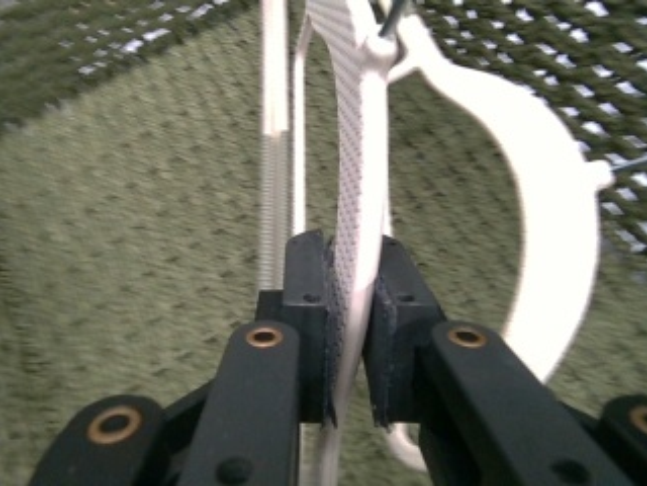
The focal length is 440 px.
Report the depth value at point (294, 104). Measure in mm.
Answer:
approx. 242 mm
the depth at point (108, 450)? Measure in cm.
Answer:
approx. 5.1 cm
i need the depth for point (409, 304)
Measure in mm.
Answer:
approx. 77 mm
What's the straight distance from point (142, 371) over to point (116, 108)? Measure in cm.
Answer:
approx. 15.6 cm
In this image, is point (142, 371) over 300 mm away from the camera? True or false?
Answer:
false
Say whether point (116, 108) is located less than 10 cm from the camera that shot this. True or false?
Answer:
false
